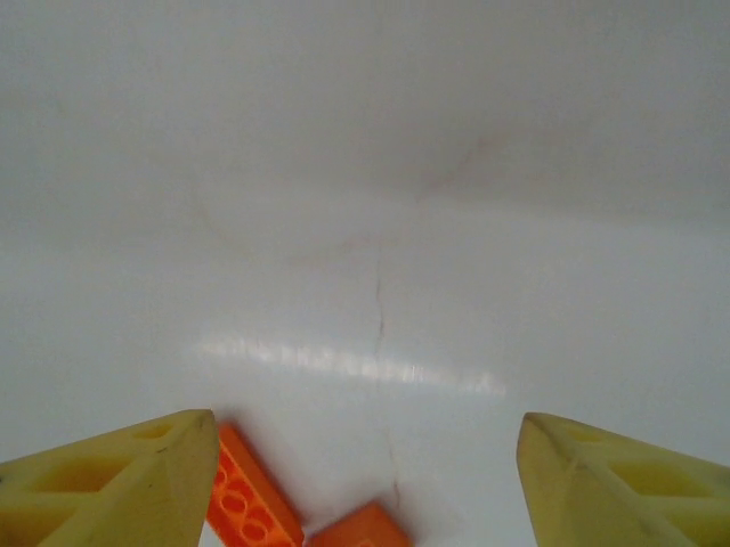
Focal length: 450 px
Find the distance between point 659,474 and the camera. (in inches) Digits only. 2.8
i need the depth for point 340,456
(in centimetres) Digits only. 19.1
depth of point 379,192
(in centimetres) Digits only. 15.9
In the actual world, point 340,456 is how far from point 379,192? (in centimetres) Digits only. 11.3
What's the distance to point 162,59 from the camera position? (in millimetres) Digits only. 159
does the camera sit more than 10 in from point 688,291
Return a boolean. False
